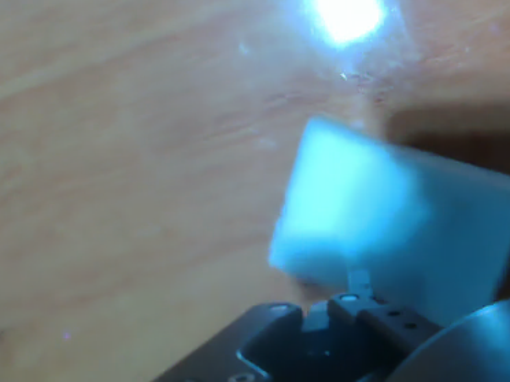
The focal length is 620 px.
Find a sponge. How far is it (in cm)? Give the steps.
Position in the image: (401, 212)
Edges: (286, 191), (507, 260)
Span in the image = √((507 - 286)² + (260 - 191)²) = 232 px
Real span ≈ 9.6 cm
Distance from the camera = focal length · real span / span in the image = 620 · 9.6 / 232 = 25.7 cm
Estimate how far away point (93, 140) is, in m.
0.289
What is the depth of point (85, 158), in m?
0.290
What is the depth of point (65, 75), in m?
0.286
